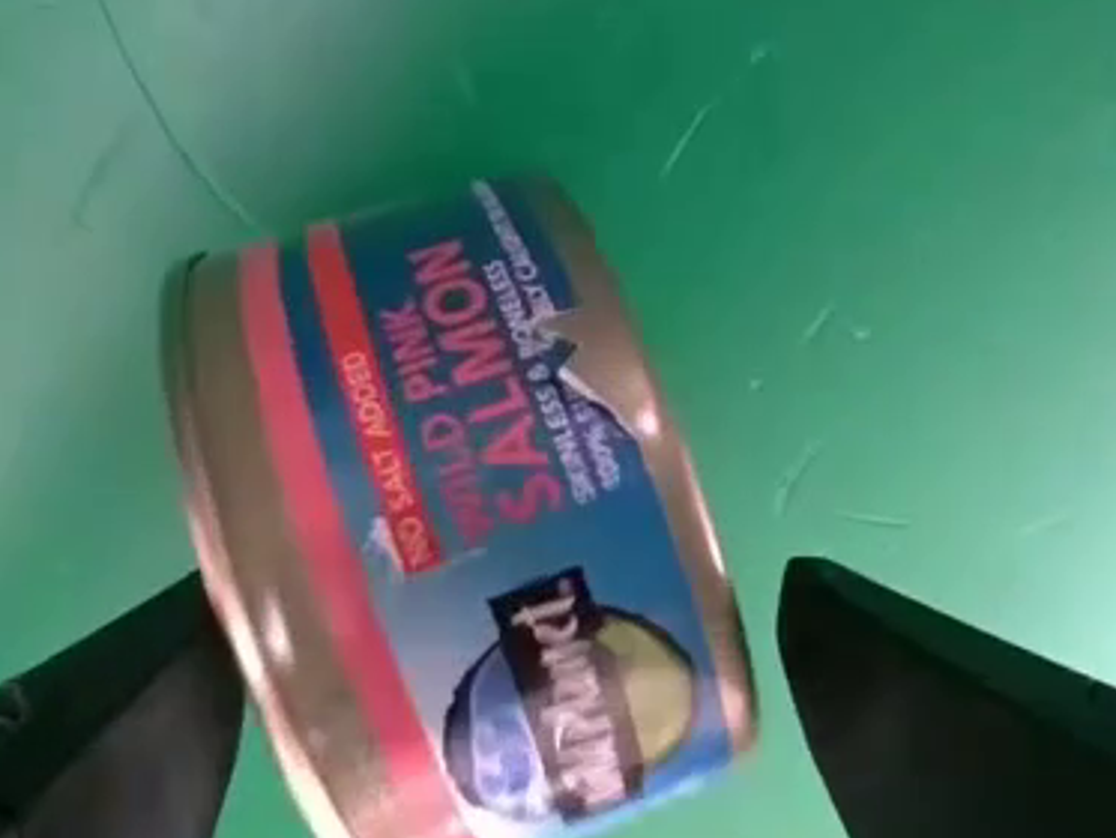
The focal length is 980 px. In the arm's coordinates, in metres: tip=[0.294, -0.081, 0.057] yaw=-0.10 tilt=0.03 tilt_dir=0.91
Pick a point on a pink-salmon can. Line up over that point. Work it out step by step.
Pink-salmon can: at (453, 525)
Spot straight below the gripper: (539, 611)
Offset right in the picture ≈ -0.010 m
Offset up in the picture ≈ 0.018 m
Picture right, in the arm's axes = (cos(yaw), sin(yaw)) = (cos(-0.10), sin(-0.10)) = (0.995, -0.100)
Picture up, in the arm's axes = (-sin(yaw), cos(yaw)) = (0.100, 0.995)
Move = offset right × picture right + offset up × picture up = -0.010 × (0.995, -0.100) + 0.018 × (0.100, 0.995) = (-0.008, 0.019) m
Target = tip + move = (0.294, -0.081) + (-0.008, 0.019) = (0.286, -0.062) m
Distance to move = √((-0.008)² + 0.019²) = 0.021 m
Lined up to begin with (within 0.02 m)? 0.021 ≥ 0.02, so no
